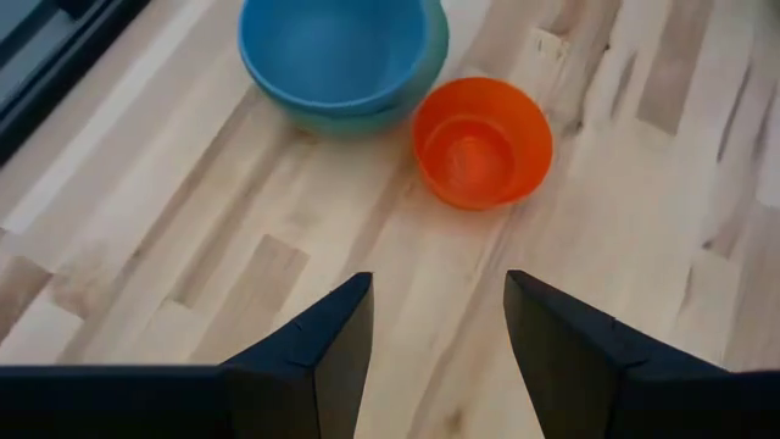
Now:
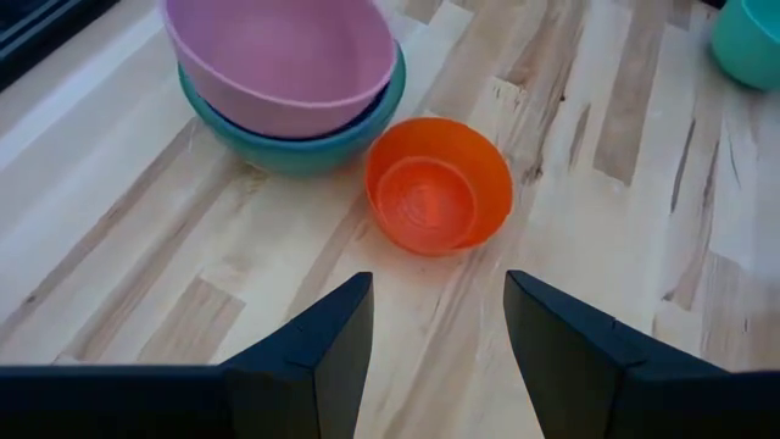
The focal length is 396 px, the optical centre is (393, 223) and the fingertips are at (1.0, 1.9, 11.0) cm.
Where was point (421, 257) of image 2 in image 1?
[464, 211]
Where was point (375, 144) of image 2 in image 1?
[420, 106]
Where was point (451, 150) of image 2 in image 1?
[493, 109]
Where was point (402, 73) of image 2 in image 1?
[445, 33]
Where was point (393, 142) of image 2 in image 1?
[436, 103]
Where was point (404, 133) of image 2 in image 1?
[447, 94]
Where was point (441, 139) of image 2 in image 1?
[483, 98]
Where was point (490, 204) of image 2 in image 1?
[530, 161]
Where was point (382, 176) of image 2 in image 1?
[427, 136]
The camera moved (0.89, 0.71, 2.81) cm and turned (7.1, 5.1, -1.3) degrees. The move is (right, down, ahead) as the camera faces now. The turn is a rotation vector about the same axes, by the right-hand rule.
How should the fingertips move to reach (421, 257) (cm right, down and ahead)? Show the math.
Match in image 1: (464, 211)
Lens distortion: small
Corrected for the turn = (464, 211) rotated by (-7.1, -5.1, 1.3) degrees = (428, 261)
Parallax in x = 428 - 421 = 7 px, too small to triangulate
Estimated depth ≈ 32.7 cm
Right of the camera = (x - centre x) · depth / focal length = (421 - 393) · 32.7 / 396 = 2.3 cm
Down from the camera = (y - centre y) · depth / focal length = (257 - 223) · 32.7 / 396 = 2.8 cm
Offset = (right, down, depth) - fingertips = (2.3, 2.8, 32.7) - (1.0, 1.9, 11.0) = (1.3, 0.9, 21.7) cm
Between the fingers? no
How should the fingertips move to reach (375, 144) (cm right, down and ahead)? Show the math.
Match in image 1: (420, 106)
Lens distortion: small
Corrected for the turn = (420, 106) rotated by (-7.1, -5.1, 1.3) degrees = (386, 158)
Parallax in y = 158 - 144 = 14 px
Pixels from centre = 158 - 223 = -65 px
Depth = (focal length · move down - pixels from centre · move ahead) / parallax = (396 · 0.71 - (-65) · 2.81) / 14 = (281.16 - (-182.65)) / 14 = 463.81 / 14 = 33.1 cm
Right of the camera = (x - centre x) · depth / focal length = (375 - 393) · 33.1 / 396 = -1.5 cm
Down from the camera = (y - centre y) · depth / focal length = (144 - 223) · 33.1 / 396 = -6.6 cm
Offset = (right, down, depth) - fingertips = (-1.5, -6.6, 33.1) - (1.0, 1.9, 11.0) = (-2.5, -8.5, 22.1) cm
Between the fingers? no
